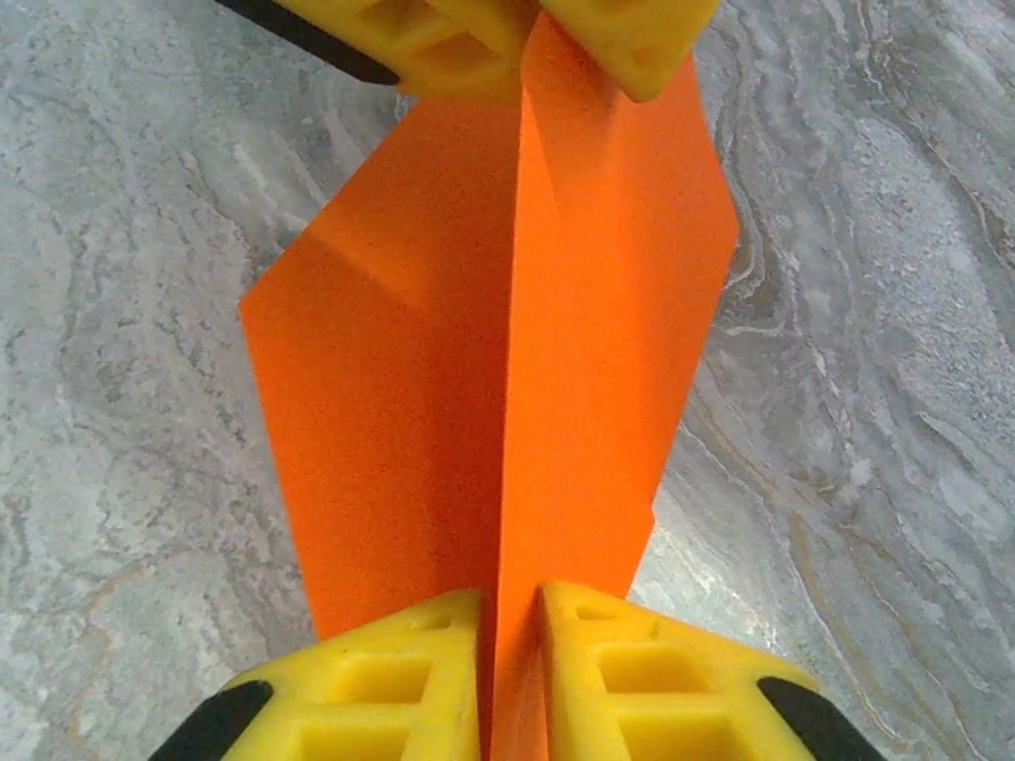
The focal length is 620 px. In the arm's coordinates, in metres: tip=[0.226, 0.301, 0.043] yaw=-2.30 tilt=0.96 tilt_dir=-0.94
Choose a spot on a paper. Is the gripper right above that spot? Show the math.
Paper: at (414, 365)
Spot straight below the gripper: (516, 615)
Offset right in the picture ≈ -0.015 m
Offset up in the picture ≈ 0.052 m
Picture right, in the arm's axes = (cos(yaw), sin(yaw)) = (cos(-2.30), sin(-2.30)) = (-0.666, -0.746)
Picture up, in the arm's axes = (-sin(yaw), cos(yaw)) = (0.746, -0.666)
Move = offset right · picture right + offset up · picture up = -0.015 · (-0.666, -0.746) + 0.052 · (0.746, -0.666) = (0.049, -0.023) m
Target = tip + move = (0.226, 0.301) + (0.049, -0.023) = (0.275, 0.278) m
Length of the move = √(0.049² + (-0.023)²) = 0.054 m
Lined up (within 0.02 m)? 0.054 ≥ 0.02, so no
